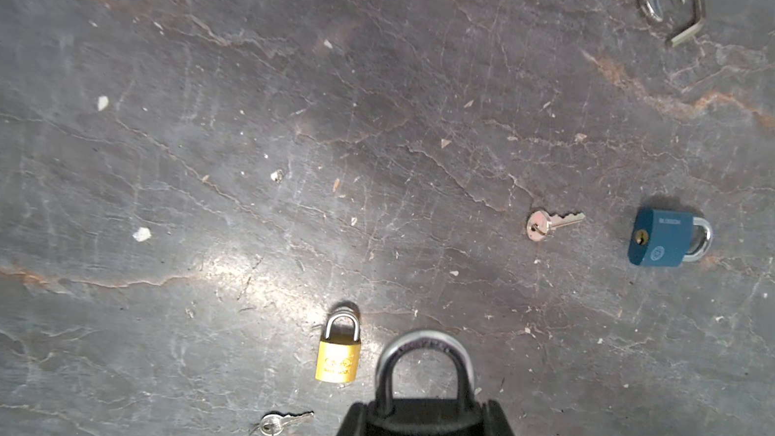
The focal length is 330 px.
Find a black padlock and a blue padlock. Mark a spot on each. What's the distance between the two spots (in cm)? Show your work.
Black padlock: pixel (424, 435), depth ≈ 8.3 cm
Blue padlock: pixel (661, 242), depth ≈ 22.4 cm
Difference across the image ≈ 16.8 cm
Depth difference = 22.4 − 8.3 = 14.1 cm
Total distance = √(difference across the image² + depth difference²) = √(16.8² + 14.1²) = 21.9 cm
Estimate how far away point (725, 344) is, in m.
0.284
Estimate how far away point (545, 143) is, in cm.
20.5
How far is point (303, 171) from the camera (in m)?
0.179
